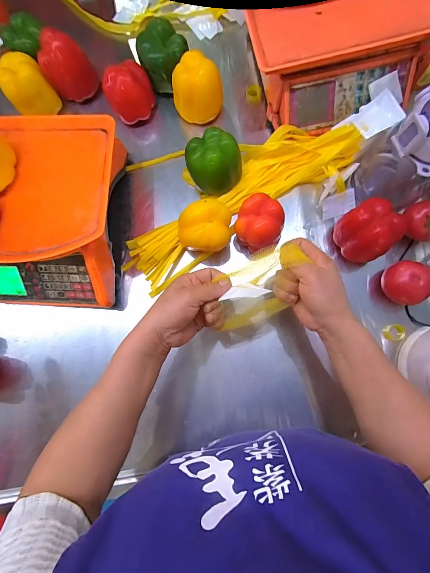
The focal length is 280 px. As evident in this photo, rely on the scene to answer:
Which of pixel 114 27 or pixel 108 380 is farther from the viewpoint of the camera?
pixel 114 27

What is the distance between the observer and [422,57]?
48.2 centimetres

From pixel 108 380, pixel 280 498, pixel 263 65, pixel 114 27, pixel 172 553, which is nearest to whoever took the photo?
pixel 172 553

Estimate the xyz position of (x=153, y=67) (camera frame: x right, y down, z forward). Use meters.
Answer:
(-0.110, -0.389, 0.495)

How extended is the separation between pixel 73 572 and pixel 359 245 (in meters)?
0.472

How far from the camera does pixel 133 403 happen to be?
330mm

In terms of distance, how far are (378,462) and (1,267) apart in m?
0.556

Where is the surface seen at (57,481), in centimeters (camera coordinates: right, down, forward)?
(-16.1, 20.0, 28.5)

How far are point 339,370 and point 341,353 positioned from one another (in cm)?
2.5

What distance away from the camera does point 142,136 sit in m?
0.570

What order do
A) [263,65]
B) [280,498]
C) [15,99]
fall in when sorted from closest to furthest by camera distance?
1. [280,498]
2. [263,65]
3. [15,99]

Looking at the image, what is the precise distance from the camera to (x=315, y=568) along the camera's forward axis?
156 millimetres

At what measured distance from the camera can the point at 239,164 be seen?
0.458 meters

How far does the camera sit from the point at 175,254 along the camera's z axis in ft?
1.612

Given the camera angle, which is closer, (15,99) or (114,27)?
(15,99)

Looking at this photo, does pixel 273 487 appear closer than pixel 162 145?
Yes

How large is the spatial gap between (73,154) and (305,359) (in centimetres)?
55.4

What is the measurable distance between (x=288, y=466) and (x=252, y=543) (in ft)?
0.208

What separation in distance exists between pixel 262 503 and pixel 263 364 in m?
0.265

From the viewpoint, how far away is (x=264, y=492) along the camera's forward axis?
0.694 feet

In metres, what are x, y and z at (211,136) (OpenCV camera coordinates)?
(-0.005, -0.239, 0.444)

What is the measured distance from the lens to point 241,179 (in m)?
0.494

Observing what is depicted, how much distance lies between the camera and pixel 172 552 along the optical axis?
7.09 inches
